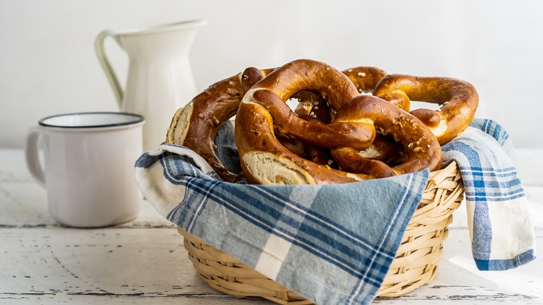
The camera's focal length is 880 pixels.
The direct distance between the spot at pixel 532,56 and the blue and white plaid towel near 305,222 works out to 55.1 cm.
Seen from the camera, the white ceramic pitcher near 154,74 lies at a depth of 82.7 cm.
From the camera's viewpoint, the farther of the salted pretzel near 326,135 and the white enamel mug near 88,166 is the white enamel mug.
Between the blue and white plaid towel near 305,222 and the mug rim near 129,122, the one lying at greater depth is the mug rim.
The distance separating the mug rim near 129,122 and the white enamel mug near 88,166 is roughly 5.1 cm.
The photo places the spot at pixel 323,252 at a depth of 56.5 cm.
